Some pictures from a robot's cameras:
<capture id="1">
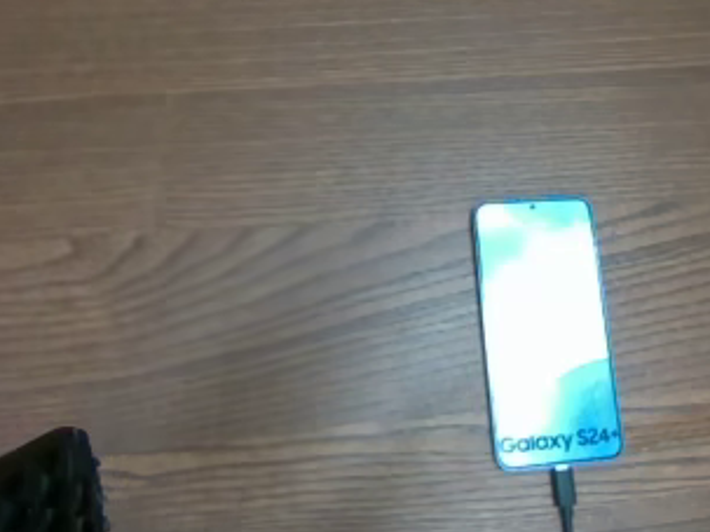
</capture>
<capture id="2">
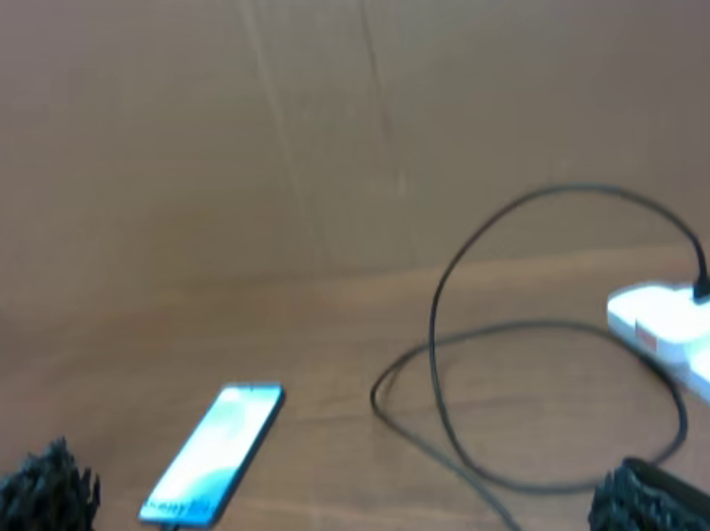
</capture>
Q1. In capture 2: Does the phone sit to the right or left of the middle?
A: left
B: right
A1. A

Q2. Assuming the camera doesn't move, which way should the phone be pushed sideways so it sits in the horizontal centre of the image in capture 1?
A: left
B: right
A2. A

